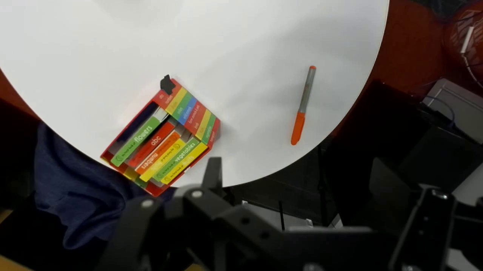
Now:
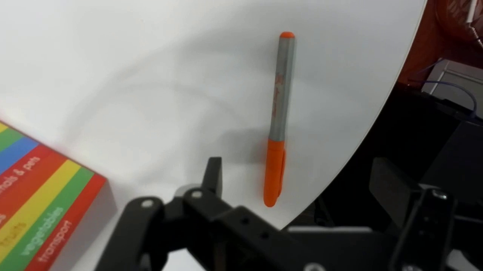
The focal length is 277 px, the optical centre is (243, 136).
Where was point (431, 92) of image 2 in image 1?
[428, 104]
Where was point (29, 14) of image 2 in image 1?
[212, 46]
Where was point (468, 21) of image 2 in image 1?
[461, 51]
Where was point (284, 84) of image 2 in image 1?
[309, 86]
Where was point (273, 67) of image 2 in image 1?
[305, 78]
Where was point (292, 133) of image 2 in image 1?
[309, 110]
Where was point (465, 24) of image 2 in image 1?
[460, 53]
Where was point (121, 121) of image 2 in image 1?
[234, 94]
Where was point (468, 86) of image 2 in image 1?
[457, 102]
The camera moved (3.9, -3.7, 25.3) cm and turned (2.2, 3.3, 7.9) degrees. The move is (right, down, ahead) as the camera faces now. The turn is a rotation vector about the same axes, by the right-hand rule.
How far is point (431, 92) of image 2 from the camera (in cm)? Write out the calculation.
In image 1: (428, 104)
Lens distortion: small
Without the rotation = (428, 104) rotated by (-2.2, -3.3, -7.9) degrees = (400, 93)
Disparity in x = 400 - 431 = -31 px
Pixels from centre = 400 - 243 = 157 px
Depth = (focal length * move right - pixels from centre * move ahead) / disparity = (277 * 3.9 - 157 * 25.3) / (-31) = (1080.3 - 3972.1) / (-31) = -2891.8 / (-31) = 93.3 cm
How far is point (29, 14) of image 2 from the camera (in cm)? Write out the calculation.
In image 1: (212, 46)
Lens distortion: small
Without the rotation = (212, 46) rotated by (-2.2, -3.3, -7.9) degrees = (185, 63)
Disparity in x = 185 - 29 = 156 px
Pixels from centre = 185 - 243 = -58 px
Depth = (focal length * move right - pixels from centre * move ahead) / disparity = (277 * 3.9 - (-58) * 25.3) / 156 = (1080.3 - (-1467.4)) / 156 = 2547.7 / 156 = 16.3 cm
